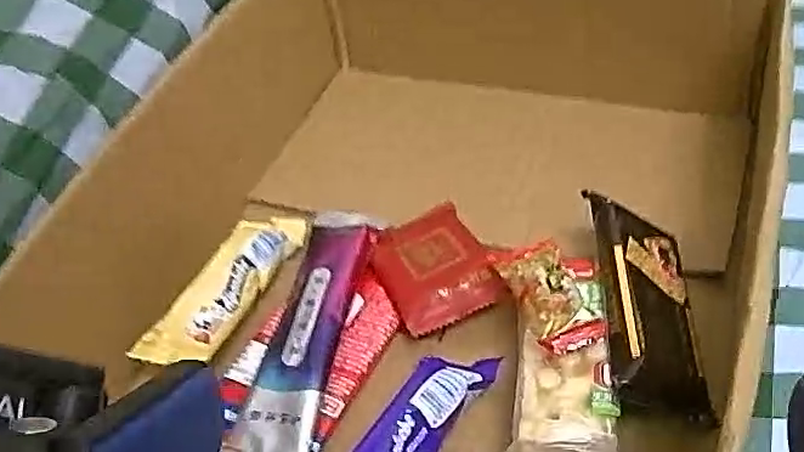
Imagine looking back at the camera from the far side of the scene. Would the yellow snack packet at 226,287 be on your right or left compared to the red pack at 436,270?
right
If this photo were mirrored horizontally, would the red pack appear to the right or left of the yellow snack packet at 226,287?
left
